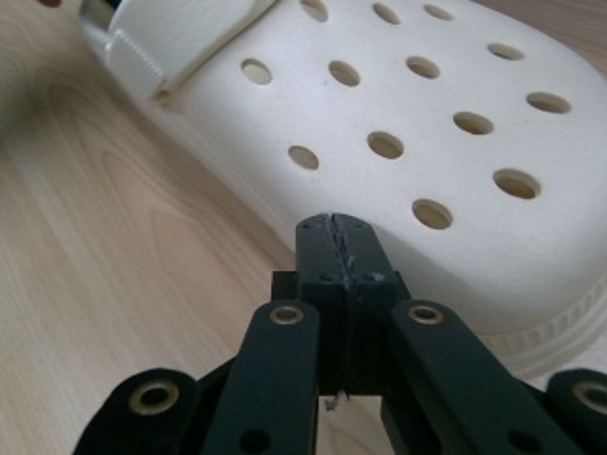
* **farther one between pixel (4,148) and pixel (42,296):** pixel (4,148)
* **estimated depth of pixel (54,158):** 23.9 cm
* **viewer distance to pixel (494,270):** 9.4 cm
* **pixel (74,359) distance from lens:** 17.7 cm
* **direct distance pixel (4,148)–pixel (74,359):** 16.0 cm
* **depth excess of pixel (422,55) over pixel (499,169):** 3.8 cm
* **pixel (42,296) to pixel (499,169) dist:** 20.5 cm
